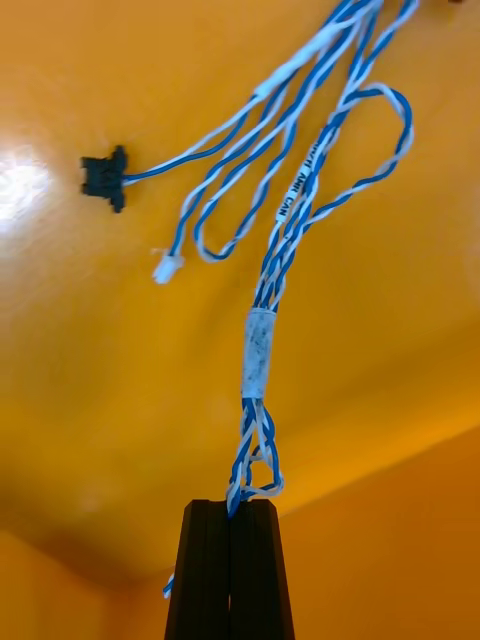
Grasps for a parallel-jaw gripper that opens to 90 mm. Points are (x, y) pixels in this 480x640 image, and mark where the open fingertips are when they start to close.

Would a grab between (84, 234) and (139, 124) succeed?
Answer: No

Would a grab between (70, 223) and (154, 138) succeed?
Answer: No

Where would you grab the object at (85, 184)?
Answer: [[46, 178], [173, 182]]

